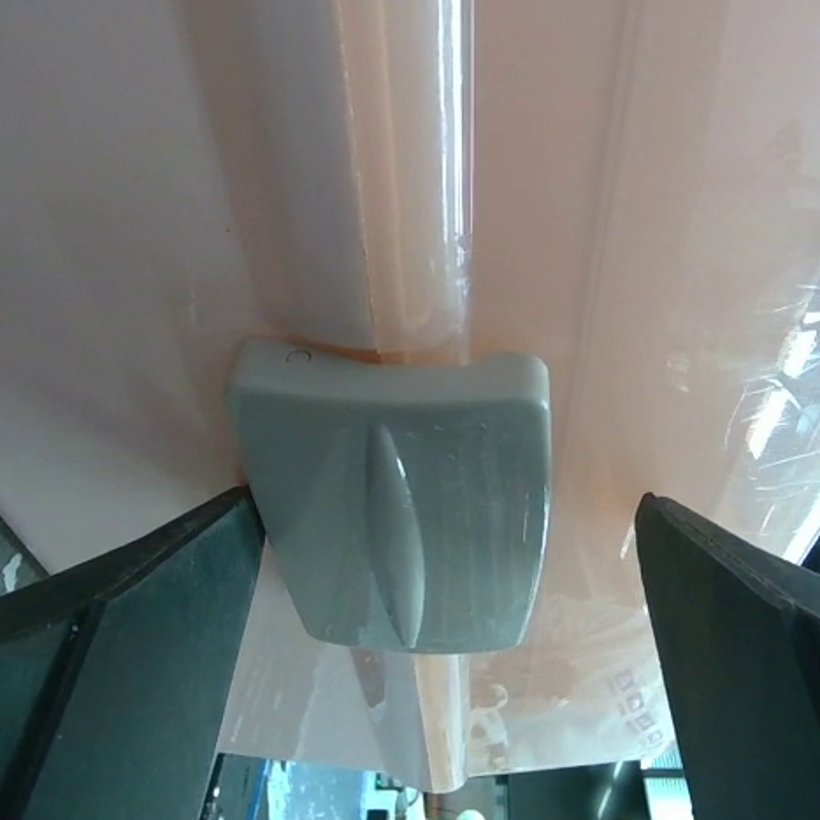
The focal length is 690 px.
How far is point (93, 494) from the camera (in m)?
0.159
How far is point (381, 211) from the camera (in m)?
0.104
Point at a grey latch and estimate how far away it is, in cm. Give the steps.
Pixel: (401, 478)
Edge pixels: (253, 491), (549, 508)
Span in pixels = √((549 - 253)² + (508 - 491)²) = 296 px
Physical span ≈ 5.7 cm
Depth = focal length · physical span / span in pixels = 690 · 5.7 / 296 = 13.3 cm
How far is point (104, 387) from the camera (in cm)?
13.4
